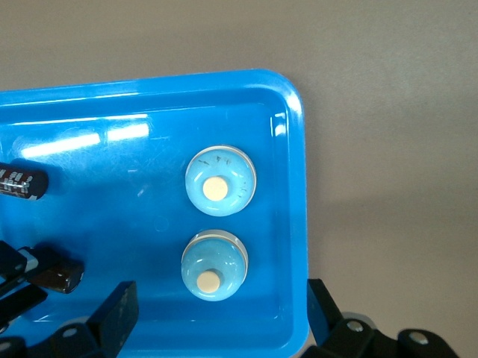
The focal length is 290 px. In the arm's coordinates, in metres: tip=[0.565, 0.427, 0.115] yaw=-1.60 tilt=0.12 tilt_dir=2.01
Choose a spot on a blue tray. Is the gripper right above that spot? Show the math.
Blue tray: at (115, 145)
Going straight down, the gripper lands at: (240, 222)
Error right in the picture ~ -0.117 m
Error up in the picture ~ 0.075 m
Picture right, in the arm's axes = (cos(yaw), sin(yaw)) = (cos(-1.60), sin(-1.60)) = (-0.029, -1.000)
Picture up, in the arm's axes = (-sin(yaw), cos(yaw)) = (1.000, -0.029)
Move = error right * picture right + error up * picture up = -0.117 * (-0.029, -1.000) + 0.075 * (1.000, -0.029) = (0.078, 0.115) m
New position = tip + move = (0.565, 0.427) + (0.078, 0.115) = (0.643, 0.542) m
Distance to move = sqrt(0.078**2 + 0.115**2) = 0.139 m
Lined up (within 0.02 m)? 0.139 >= 0.02, so no
